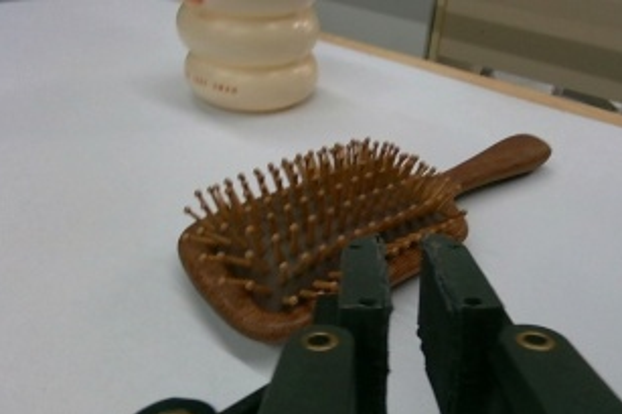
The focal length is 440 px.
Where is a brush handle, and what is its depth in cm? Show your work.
Pixel: (513, 157)
Edges: (490, 146), (505, 177)
Size in pixels = √((505 - 490)² + (177 - 146)²) = 34 px
True size ≈ 2.2 cm
Distance = focal length · true size / size in pixels = 440 · 2.2 / 34 = 28.5 cm
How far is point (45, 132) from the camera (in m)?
0.284
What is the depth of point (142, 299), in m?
0.184
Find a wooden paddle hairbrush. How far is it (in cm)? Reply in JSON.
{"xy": [355, 189], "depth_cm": 19.7}
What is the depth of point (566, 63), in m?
1.284
